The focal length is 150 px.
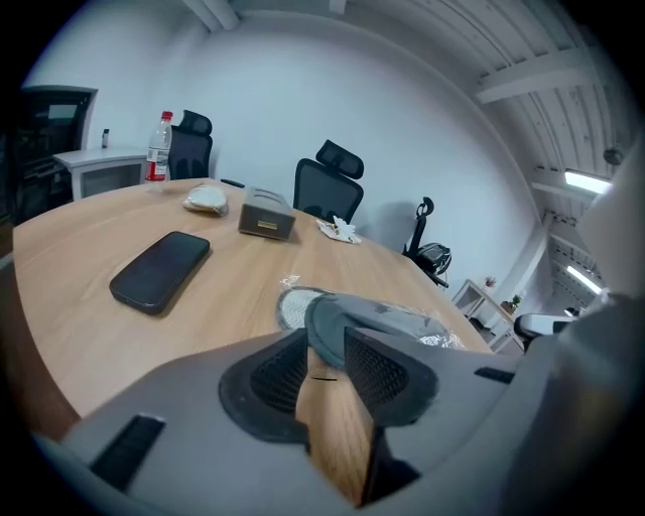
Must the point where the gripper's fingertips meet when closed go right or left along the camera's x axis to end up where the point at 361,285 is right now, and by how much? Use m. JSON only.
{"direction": "right", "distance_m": 0.073}

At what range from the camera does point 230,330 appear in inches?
5.23

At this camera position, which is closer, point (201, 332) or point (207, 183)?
point (201, 332)

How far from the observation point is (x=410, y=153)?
122.6 cm

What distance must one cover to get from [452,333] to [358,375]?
1.193 ft

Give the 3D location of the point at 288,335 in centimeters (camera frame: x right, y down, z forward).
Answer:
(-2.5, 5.5, 9.8)

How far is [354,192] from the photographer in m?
1.06

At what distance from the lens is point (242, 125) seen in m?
1.07

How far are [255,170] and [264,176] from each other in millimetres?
111

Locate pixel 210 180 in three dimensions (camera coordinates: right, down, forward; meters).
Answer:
(-0.537, -0.352, 0.571)

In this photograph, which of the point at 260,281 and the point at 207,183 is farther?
the point at 207,183

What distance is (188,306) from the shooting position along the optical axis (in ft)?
0.42

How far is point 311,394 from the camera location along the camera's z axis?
0.11 meters

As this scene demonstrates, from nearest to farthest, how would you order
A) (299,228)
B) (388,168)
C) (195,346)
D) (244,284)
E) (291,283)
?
(195,346), (244,284), (291,283), (299,228), (388,168)

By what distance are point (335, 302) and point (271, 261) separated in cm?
14.3

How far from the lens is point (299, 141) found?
1188mm

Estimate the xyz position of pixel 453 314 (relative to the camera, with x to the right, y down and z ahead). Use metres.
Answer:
(0.421, 0.194, 0.395)

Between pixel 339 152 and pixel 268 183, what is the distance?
780mm

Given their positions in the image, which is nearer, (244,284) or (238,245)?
(244,284)

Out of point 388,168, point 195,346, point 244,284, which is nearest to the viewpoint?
point 195,346

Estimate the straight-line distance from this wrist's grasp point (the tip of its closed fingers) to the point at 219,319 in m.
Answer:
0.12

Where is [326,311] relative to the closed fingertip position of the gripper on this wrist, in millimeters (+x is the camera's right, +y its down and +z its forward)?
(-7, 18, 76)

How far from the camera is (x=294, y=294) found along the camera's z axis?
21.7 cm

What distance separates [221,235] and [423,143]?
1864 millimetres

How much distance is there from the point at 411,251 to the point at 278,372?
1.54m

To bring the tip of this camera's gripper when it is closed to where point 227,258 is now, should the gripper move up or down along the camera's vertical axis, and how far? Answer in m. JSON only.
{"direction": "up", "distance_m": 0.049}

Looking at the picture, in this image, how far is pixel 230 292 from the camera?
0.17 m
